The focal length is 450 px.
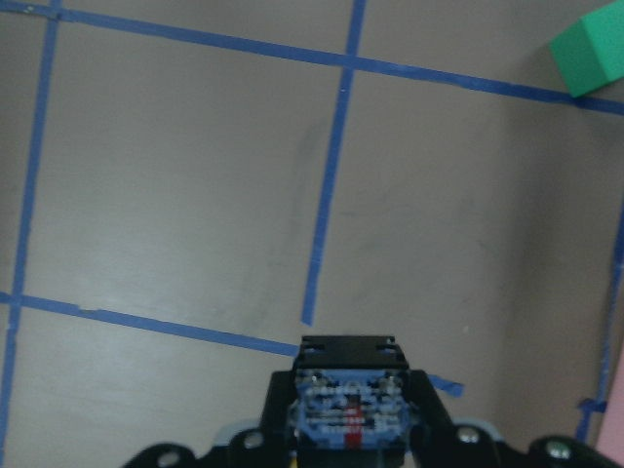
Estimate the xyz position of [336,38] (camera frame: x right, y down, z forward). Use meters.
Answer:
(0.019, -0.155, 0.355)

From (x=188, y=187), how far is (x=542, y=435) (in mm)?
354

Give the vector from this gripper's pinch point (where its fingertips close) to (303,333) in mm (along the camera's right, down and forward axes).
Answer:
(-20, 23, 212)

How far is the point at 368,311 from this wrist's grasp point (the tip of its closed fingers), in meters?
0.212

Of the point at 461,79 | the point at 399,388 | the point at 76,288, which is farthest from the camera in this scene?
the point at 76,288

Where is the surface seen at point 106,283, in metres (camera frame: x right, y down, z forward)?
(-0.172, 0.040, 0.376)

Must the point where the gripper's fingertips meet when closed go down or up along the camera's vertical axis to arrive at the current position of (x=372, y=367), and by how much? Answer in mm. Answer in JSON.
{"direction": "up", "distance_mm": 18}

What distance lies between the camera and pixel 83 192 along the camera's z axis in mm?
371

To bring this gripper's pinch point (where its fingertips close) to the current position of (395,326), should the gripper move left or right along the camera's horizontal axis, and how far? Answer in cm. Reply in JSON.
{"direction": "right", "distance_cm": 5.5}

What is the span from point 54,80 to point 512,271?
0.401 m

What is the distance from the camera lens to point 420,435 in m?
0.133

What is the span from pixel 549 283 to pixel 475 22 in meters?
0.214

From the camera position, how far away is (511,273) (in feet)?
1.193

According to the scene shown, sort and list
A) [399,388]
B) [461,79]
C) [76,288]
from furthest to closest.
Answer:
1. [76,288]
2. [461,79]
3. [399,388]

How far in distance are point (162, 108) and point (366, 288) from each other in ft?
0.720

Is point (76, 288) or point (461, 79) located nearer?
point (461, 79)

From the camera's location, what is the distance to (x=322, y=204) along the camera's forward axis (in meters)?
0.365

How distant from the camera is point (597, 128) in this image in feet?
1.158

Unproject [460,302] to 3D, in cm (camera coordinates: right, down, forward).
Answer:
(11.9, 5.4, 36.7)

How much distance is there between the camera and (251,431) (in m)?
0.115

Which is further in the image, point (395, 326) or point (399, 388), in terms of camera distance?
point (395, 326)

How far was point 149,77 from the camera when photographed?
363 millimetres

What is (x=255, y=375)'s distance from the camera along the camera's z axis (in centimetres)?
37.7

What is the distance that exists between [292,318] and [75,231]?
19.4 cm

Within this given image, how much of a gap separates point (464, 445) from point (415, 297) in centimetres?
26.4

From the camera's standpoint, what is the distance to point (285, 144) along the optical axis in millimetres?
363
